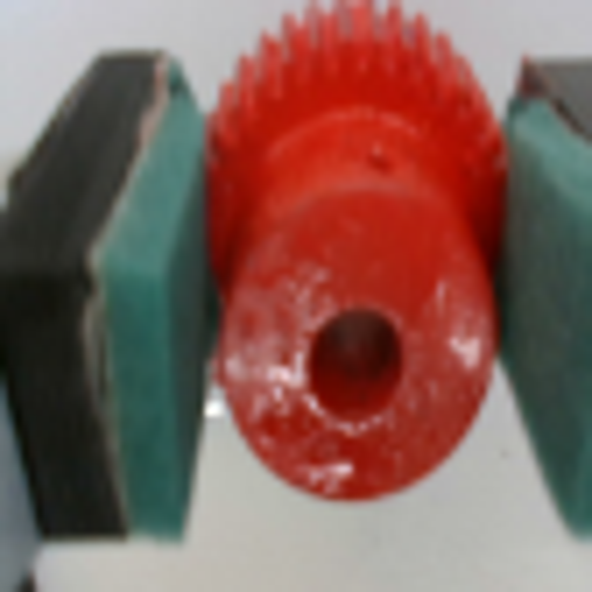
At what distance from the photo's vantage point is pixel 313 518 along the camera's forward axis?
1.152 feet

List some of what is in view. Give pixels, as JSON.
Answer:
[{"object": "red gear", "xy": [334, 313]}]

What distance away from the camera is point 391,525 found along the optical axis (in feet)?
1.153
